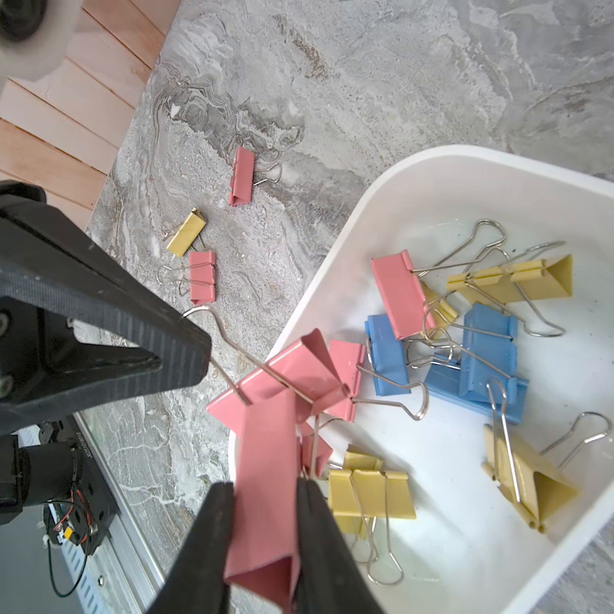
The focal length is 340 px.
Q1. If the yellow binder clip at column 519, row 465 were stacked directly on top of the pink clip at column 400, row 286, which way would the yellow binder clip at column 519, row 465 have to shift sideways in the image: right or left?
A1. left

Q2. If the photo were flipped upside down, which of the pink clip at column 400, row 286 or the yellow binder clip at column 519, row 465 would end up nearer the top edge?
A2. the yellow binder clip

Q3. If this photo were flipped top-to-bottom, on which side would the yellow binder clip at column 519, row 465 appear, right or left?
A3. right

